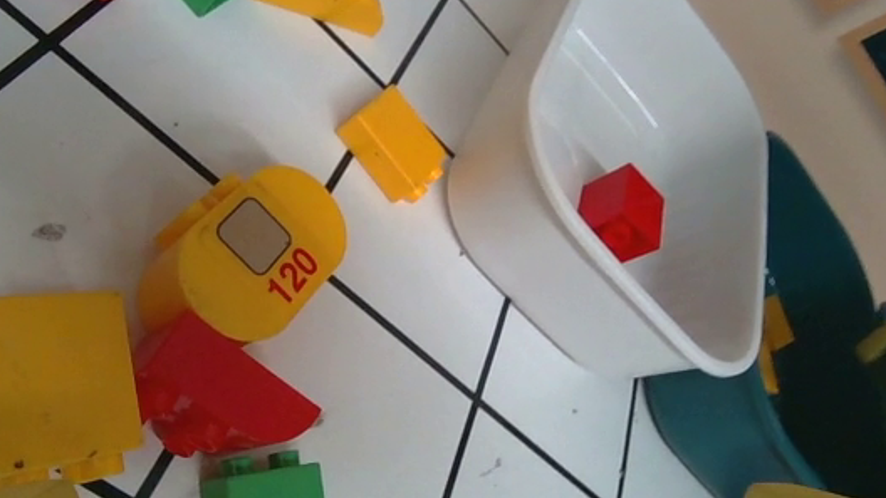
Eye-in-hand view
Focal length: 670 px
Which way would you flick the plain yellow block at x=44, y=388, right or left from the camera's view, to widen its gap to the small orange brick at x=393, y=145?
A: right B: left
B
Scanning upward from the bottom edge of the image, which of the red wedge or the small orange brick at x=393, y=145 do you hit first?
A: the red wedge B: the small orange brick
A
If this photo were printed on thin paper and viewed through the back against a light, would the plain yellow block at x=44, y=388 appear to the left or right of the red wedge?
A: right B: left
A
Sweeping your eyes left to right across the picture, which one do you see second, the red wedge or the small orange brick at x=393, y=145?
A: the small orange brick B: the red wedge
A
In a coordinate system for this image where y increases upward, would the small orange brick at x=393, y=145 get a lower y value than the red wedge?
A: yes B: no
B
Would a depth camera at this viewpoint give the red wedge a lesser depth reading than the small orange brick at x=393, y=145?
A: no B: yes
B
